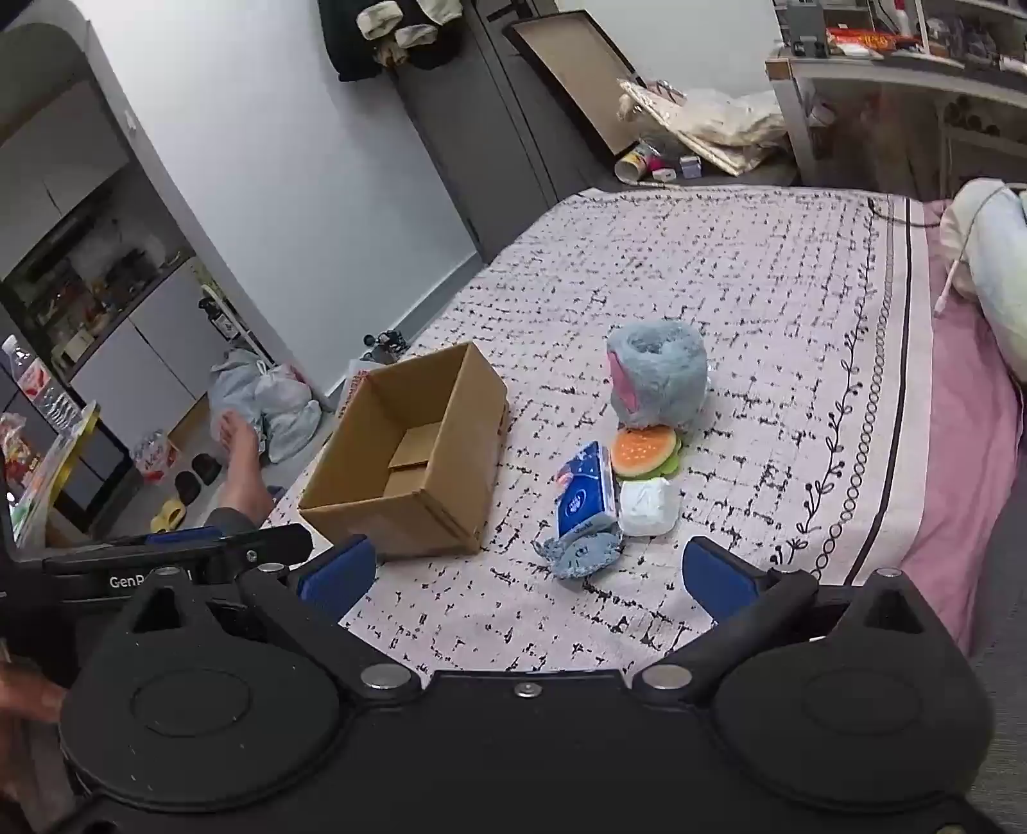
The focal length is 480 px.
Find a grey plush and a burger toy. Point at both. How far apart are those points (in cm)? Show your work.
Grey plush: at (656, 376), depth ~ 34.4 cm
Burger toy: at (644, 451), depth ~ 36.7 cm
Difference in the image plane ~ 5.7 cm
Depth difference = 36.7 - 34.4 = 2.3 cm
Straight-line distance = sqrt(difference in the image plane**2 + depth difference**2) = sqrt(5.7**2 + 2.3**2) = 6.1 cm
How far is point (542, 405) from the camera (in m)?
0.52
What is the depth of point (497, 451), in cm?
47.6
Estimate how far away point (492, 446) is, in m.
0.46
